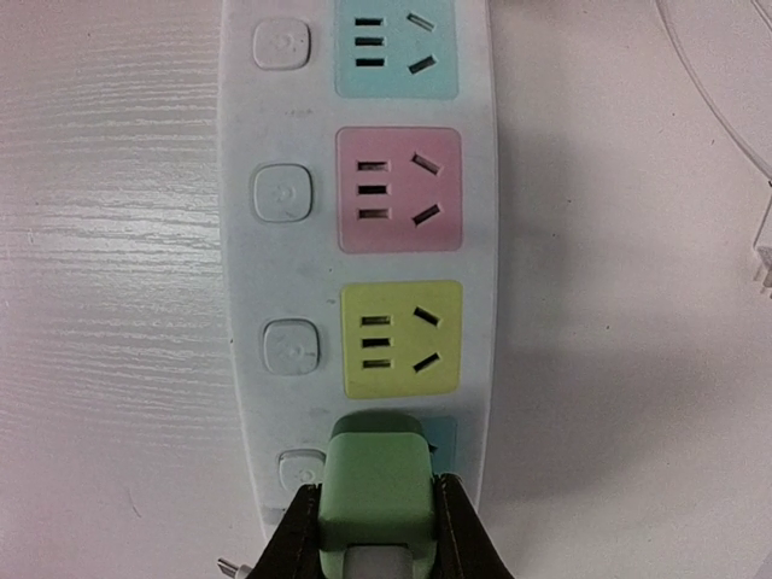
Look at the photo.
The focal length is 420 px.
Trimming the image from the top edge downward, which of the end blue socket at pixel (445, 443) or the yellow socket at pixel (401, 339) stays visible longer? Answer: The end blue socket.
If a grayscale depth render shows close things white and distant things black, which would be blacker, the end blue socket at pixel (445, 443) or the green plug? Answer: The end blue socket.
